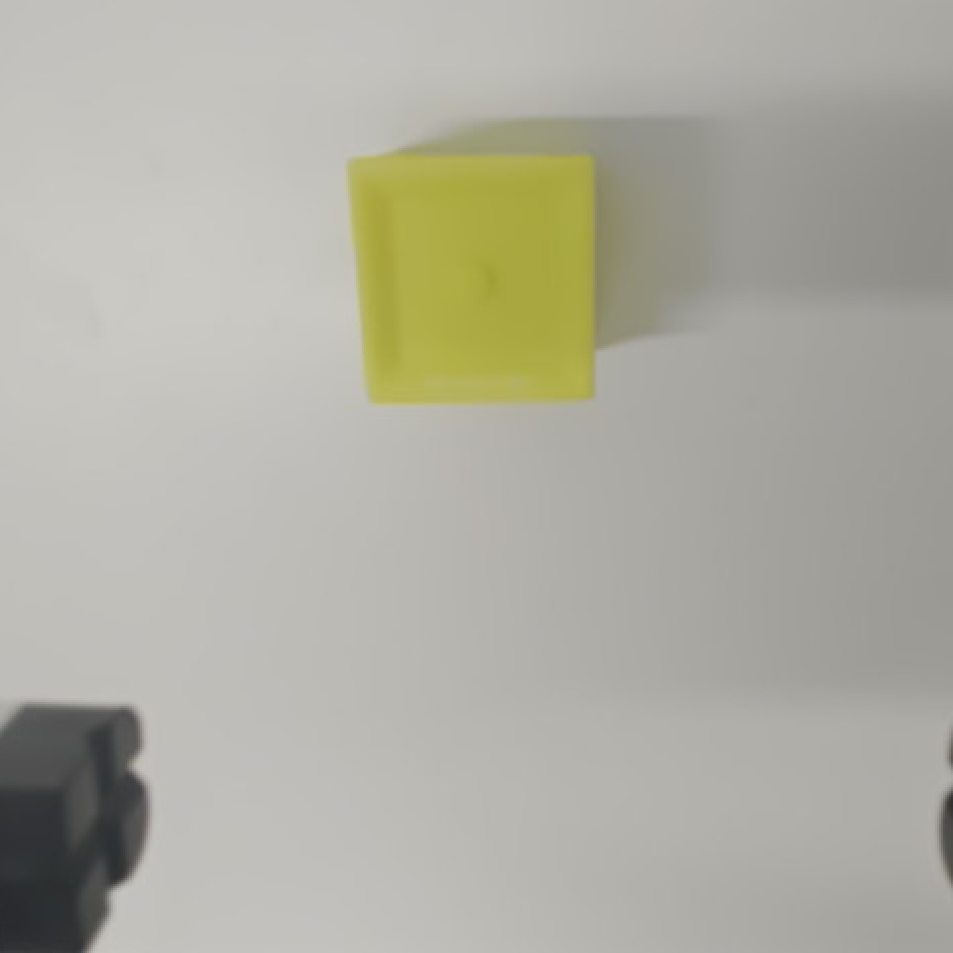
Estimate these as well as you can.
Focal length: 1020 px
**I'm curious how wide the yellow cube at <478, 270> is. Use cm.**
Around 5.2cm across.

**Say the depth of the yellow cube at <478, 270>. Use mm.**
Estimated at 229mm.

